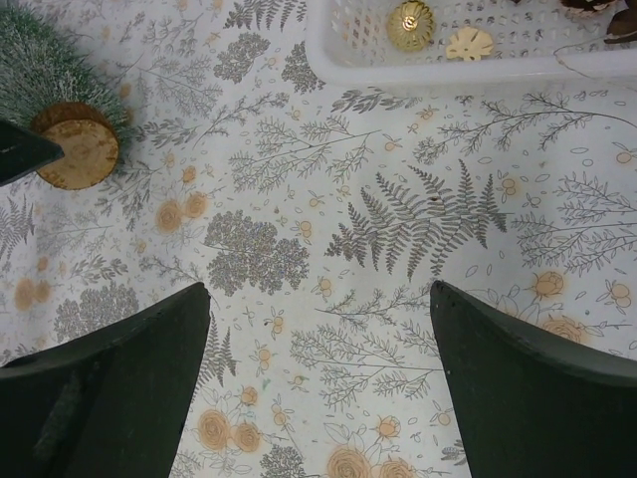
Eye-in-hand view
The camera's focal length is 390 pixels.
Query: Which would the camera see as farther away: the point at x=554, y=320 or the point at x=90, y=105?
Result: the point at x=90, y=105
Query: what is distance of the point at x=533, y=142 to the camera
Result: 0.306 m
Query: The point at x=395, y=398 or the point at x=161, y=396, farther from camera?
Result: the point at x=395, y=398
Query: Looking at this photo, what's the depth of the point at x=298, y=123?
Result: 0.397 m
Query: Where along the depth axis is the point at x=477, y=350, counting from the camera?
Result: 0.104 m
Query: Tell me the distance between the point at x=298, y=123 and the point at x=161, y=396.
Result: 0.335 m
Query: The point at x=533, y=142 from the point at x=477, y=350, distance?
Result: 0.261 m
